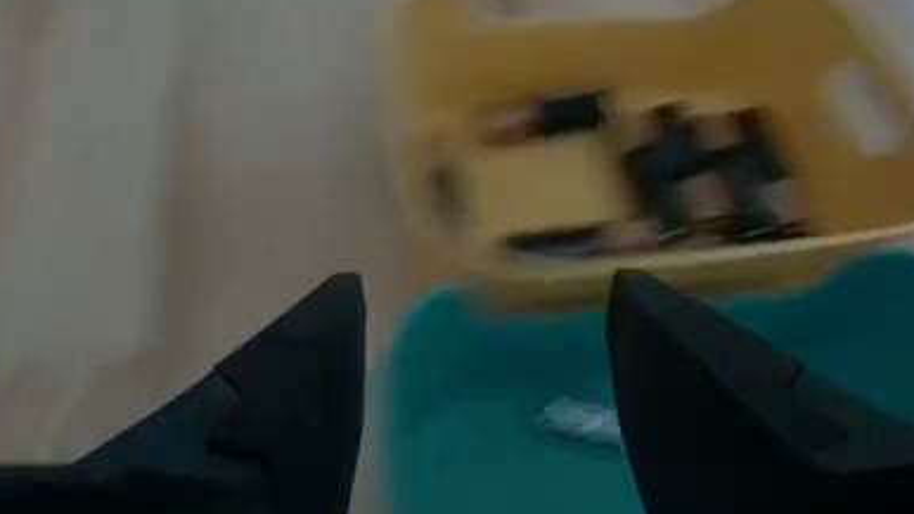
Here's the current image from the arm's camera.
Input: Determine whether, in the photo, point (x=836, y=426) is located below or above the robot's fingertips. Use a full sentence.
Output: In the photo, point (x=836, y=426) is below the robot's fingertips.
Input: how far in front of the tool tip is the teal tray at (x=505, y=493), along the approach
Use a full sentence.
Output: The teal tray at (x=505, y=493) lies ahead of the gripper tips, along the gripper axis, by 6.8 centimeters.
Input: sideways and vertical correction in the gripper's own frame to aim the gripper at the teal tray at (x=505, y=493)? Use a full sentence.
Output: The alignment correction needed for the teal tray at (x=505, y=493) in the tool frame is 1.7 centimeters right and 9.6 centimeters down.
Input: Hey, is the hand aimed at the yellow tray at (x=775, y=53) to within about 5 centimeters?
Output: Nope.
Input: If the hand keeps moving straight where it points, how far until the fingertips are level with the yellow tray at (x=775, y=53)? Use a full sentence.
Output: The approach-axis offset between the TCP and the yellow tray at (x=775, y=53) is 17.0 centimeters.
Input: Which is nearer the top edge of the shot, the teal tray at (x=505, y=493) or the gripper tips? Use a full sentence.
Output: The gripper tips are nearer the top of the shot than the teal tray at (x=505, y=493).
